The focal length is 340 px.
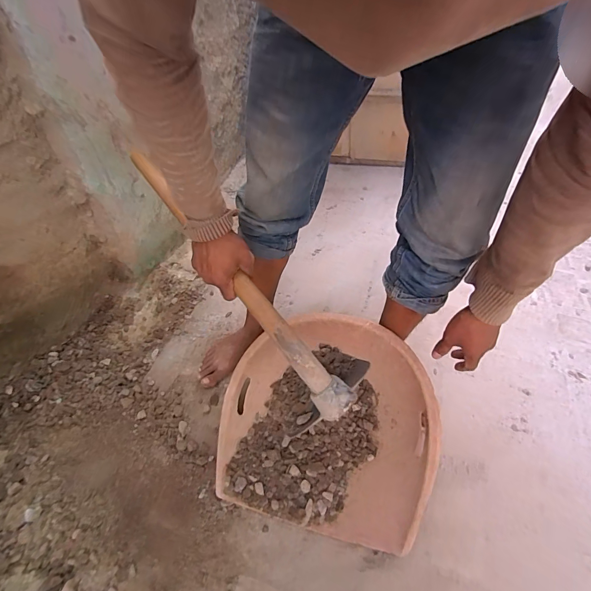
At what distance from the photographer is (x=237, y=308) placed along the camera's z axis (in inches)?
40.55

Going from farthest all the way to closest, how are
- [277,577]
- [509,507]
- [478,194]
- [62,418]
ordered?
[62,418] → [509,507] → [277,577] → [478,194]

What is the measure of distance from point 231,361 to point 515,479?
0.676m

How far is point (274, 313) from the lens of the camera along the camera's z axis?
0.520m

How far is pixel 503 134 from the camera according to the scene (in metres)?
0.421

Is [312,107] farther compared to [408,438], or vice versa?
[408,438]

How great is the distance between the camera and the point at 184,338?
0.972m

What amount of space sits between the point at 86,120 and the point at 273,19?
51.2cm

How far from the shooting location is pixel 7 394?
808 mm

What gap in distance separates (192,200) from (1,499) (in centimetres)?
75.0

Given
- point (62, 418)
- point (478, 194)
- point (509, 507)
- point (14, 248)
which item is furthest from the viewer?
point (62, 418)

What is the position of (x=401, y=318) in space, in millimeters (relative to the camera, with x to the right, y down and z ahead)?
(222, 48, 714)

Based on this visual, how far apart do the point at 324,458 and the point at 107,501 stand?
44.7 centimetres

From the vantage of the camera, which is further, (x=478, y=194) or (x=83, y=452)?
(x=83, y=452)

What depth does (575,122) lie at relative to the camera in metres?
0.311

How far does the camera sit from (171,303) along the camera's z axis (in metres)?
1.076

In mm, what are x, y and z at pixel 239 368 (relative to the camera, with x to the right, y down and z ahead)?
(-128, 166, 782)

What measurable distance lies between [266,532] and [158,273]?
31.70 inches

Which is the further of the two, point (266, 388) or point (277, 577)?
point (266, 388)

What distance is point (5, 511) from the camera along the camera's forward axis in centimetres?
69.3

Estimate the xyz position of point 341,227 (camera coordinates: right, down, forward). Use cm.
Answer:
(17.6, -26.2, 131.3)

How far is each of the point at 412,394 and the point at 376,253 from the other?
23.01 inches

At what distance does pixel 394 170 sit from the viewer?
5.149ft
